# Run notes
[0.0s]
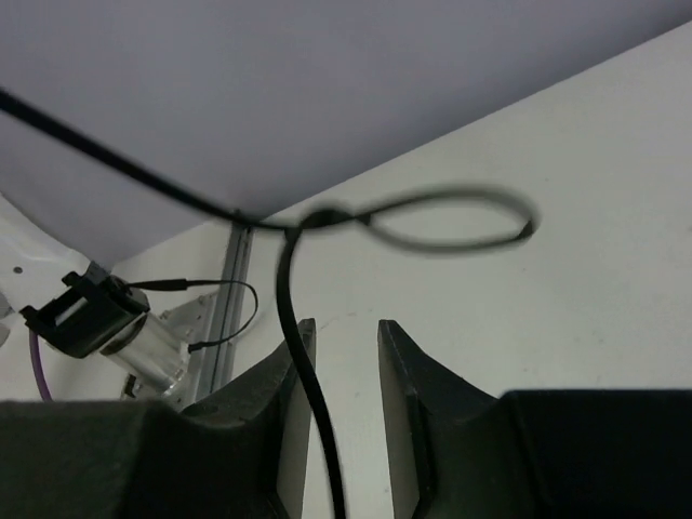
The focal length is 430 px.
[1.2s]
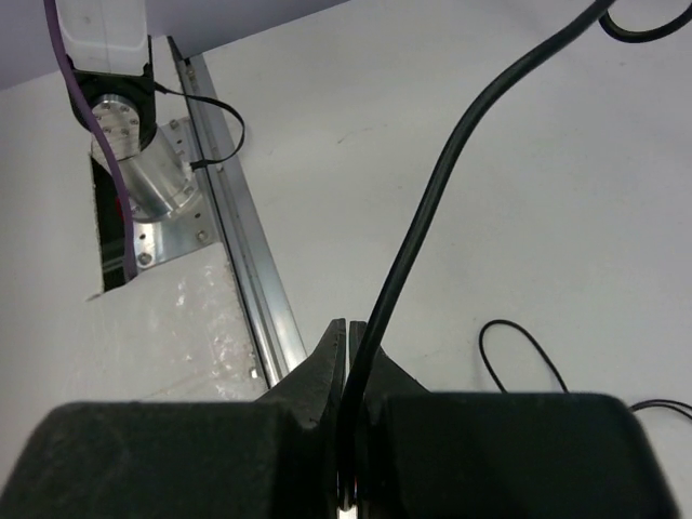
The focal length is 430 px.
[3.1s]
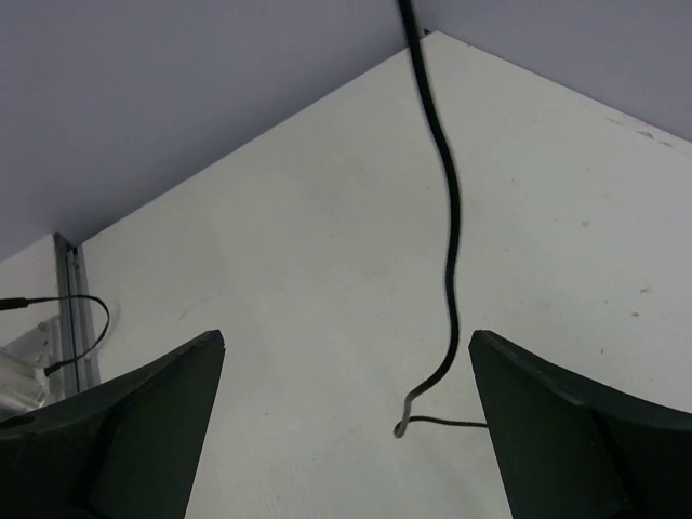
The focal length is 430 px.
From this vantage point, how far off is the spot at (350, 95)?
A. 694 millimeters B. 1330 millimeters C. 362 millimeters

A

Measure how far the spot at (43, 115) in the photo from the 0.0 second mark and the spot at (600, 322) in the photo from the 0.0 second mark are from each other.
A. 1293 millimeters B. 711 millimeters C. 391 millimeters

B

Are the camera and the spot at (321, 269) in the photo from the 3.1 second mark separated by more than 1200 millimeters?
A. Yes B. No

B

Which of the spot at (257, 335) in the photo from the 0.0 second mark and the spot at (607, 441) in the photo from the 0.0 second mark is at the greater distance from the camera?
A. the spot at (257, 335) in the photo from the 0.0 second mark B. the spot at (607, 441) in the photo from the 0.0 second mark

A

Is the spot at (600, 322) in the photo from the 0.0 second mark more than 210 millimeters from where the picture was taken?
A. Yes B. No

A

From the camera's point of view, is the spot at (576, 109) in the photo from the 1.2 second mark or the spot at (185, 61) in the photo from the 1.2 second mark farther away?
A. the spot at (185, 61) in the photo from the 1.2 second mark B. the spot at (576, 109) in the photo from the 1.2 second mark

A

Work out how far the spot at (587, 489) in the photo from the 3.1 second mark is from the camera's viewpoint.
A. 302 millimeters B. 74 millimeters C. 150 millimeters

B

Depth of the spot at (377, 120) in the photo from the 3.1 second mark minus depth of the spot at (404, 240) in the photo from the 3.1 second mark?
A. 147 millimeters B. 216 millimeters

A

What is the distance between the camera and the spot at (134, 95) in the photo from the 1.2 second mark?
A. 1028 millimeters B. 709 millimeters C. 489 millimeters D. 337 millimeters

D

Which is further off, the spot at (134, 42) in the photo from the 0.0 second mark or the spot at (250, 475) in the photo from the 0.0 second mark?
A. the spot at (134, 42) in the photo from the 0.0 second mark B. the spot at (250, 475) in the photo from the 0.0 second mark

A

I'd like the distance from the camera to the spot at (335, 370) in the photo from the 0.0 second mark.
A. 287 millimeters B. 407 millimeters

B

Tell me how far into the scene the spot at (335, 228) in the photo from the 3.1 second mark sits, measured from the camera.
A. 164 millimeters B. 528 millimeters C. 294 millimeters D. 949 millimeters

B

